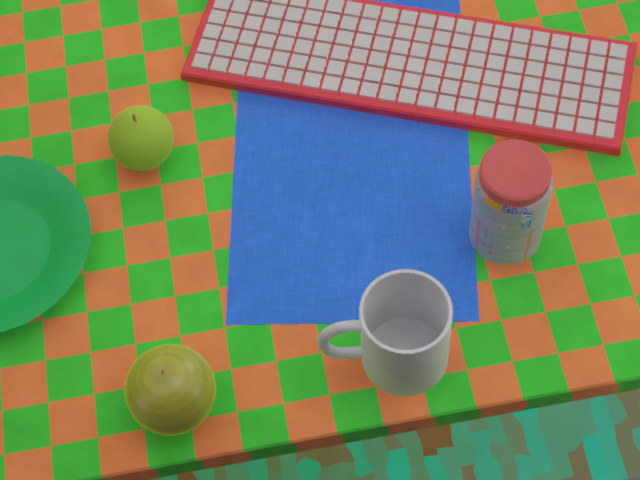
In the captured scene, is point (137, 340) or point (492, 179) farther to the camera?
point (137, 340)

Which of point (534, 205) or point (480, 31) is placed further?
point (480, 31)

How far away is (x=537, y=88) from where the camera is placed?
45.27 inches

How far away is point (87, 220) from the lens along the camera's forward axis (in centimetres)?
110.3

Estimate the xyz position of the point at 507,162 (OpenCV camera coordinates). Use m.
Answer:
(0.156, -0.065, 0.994)

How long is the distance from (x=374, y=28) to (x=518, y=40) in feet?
0.470

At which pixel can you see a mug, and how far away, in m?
(400, 324), 1.051 m

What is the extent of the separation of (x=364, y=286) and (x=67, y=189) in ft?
0.969

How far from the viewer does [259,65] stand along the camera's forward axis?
1.181 metres

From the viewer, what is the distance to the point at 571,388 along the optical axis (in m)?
1.019

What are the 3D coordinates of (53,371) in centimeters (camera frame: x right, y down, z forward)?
(-23.5, 11.6, 105.2)

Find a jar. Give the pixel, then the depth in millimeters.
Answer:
(510, 201), 981 millimeters

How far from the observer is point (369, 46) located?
1.185m

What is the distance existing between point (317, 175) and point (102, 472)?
340 mm

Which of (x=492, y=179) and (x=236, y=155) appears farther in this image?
(x=236, y=155)

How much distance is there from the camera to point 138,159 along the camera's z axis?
1110 mm

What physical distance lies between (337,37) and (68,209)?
1.037ft

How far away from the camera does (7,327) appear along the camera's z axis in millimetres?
1054

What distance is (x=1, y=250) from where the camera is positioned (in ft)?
3.640
